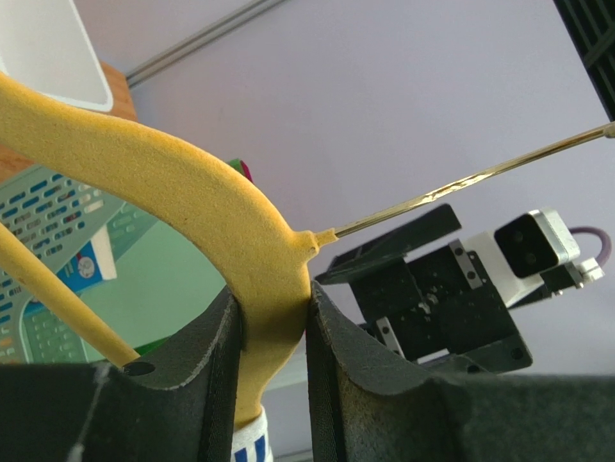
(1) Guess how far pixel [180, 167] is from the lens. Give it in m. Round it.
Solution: Somewhere near 0.11 m.
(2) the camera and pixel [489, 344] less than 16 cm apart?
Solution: no
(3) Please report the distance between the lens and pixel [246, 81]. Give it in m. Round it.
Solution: About 1.01 m.
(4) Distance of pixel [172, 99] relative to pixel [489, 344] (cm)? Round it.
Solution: Just about 99 cm.
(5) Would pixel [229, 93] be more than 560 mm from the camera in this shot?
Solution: yes
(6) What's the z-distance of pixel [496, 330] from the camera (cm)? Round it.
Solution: Roughly 30 cm from the viewpoint.
